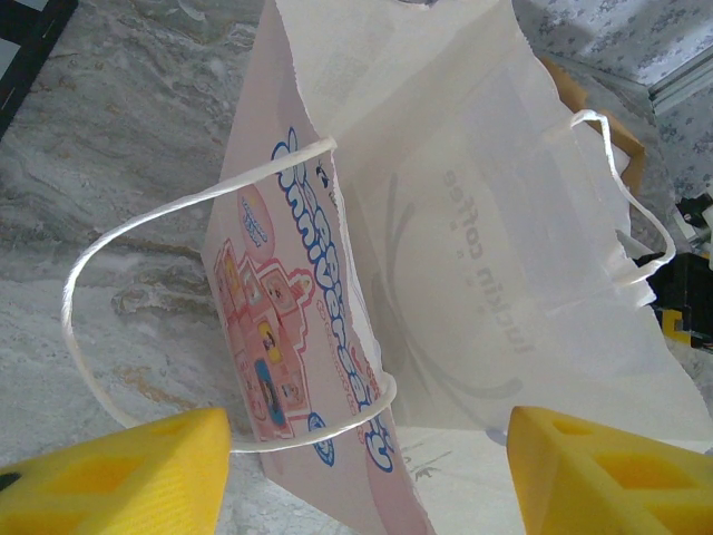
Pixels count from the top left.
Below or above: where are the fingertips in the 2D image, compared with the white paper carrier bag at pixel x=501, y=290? below
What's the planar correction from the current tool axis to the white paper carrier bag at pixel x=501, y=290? 7.3 cm to the right, 4.2 cm down
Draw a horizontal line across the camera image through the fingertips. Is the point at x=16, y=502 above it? no
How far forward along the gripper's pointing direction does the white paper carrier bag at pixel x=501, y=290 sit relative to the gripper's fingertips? about 14.1 cm
